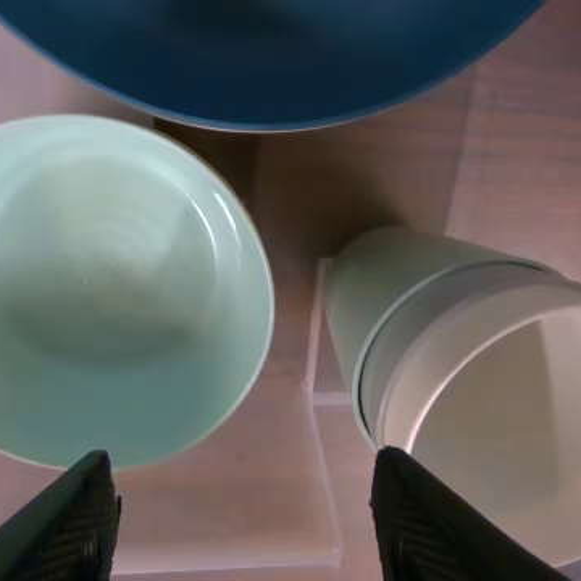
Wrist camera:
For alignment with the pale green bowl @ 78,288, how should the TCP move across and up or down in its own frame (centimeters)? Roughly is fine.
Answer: Left: 8 cm, then down: 3 cm
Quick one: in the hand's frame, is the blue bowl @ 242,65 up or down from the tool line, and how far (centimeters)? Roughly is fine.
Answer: Up: 6 cm
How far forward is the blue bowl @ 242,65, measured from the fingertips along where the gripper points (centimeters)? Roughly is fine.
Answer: 12 cm
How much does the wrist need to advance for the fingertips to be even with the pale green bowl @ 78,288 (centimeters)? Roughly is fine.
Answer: 14 cm
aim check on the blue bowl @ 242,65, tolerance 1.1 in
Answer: No
